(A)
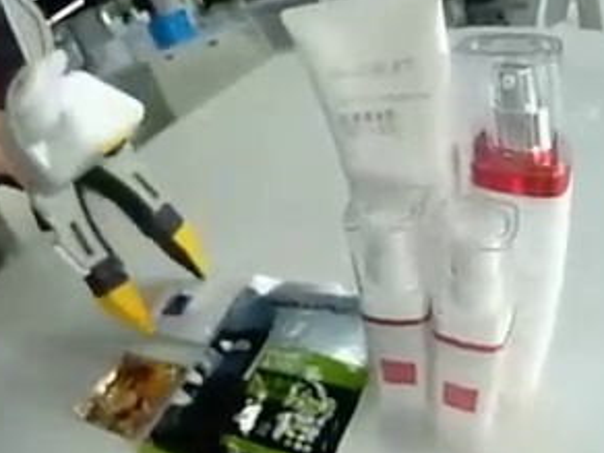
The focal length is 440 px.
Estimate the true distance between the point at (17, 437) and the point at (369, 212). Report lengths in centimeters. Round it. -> The distance of the point at (17, 437) from the point at (369, 212) is about 30cm.
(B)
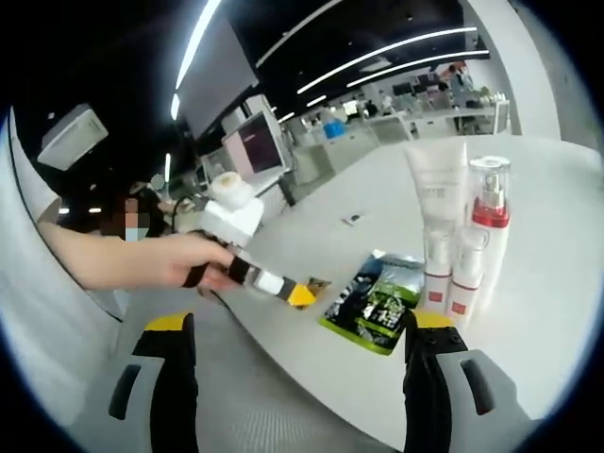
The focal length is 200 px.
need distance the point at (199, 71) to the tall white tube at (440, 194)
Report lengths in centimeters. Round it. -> The estimated distance from the tall white tube at (440, 194) to the point at (199, 71) is 93cm.
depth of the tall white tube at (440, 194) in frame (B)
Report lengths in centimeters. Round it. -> The estimated depth of the tall white tube at (440, 194) in frame (B) from the camera is 14cm.
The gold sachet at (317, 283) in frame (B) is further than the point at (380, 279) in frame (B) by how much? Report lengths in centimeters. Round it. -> Seen from the camera, the gold sachet at (317, 283) in frame (B) lies further off than the point at (380, 279) in frame (B) by about 6cm.
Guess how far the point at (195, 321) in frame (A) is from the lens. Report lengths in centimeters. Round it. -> From the lens, the point at (195, 321) in frame (A) is about 32cm away.
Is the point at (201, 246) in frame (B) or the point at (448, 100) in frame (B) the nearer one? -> Between the point at (201, 246) in frame (B) and the point at (448, 100) in frame (B), the one more in the foreground is the point at (201, 246) in frame (B).
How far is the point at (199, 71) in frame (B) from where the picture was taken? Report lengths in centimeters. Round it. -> The picture puts the point at (199, 71) in frame (B) at a depth of 57cm.
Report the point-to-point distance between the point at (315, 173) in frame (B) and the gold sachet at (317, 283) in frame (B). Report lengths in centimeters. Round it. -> Going straight from the point at (315, 173) in frame (B) to the gold sachet at (317, 283) in frame (B) covers 342cm.
